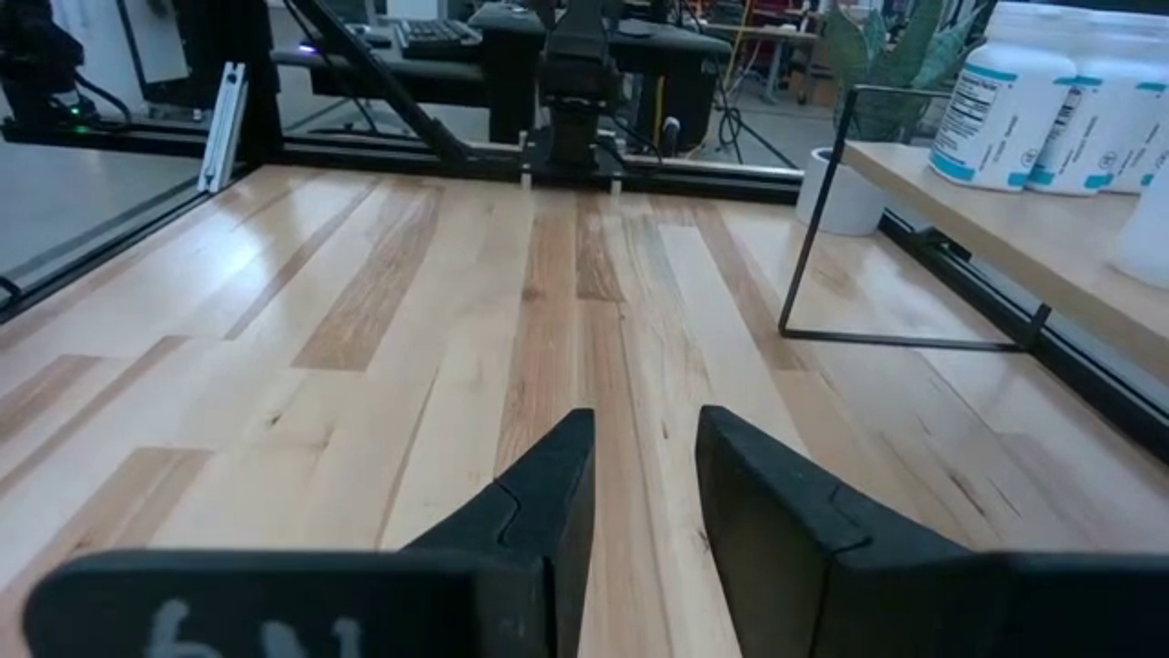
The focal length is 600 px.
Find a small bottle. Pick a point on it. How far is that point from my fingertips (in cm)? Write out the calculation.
Where the fingertips would meet: pixel (647, 439), depth ≈ 10.9 cm
Small bottle: pixel (1009, 97), depth ≈ 28.3 cm
Forward = object depth − fingertip depth = 28.3 − 10.9 = 17.4 cm
Right of the fingertips ≈ 19.2 cm
Down from the fingertips ≈ -13.5 cm
Total distance = √(forward² + right² + down²) = √(17.4² + 19.2² + (-13.5)²) = 29.2 cm
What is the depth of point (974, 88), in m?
0.30
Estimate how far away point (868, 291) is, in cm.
54.3
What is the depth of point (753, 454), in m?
0.08
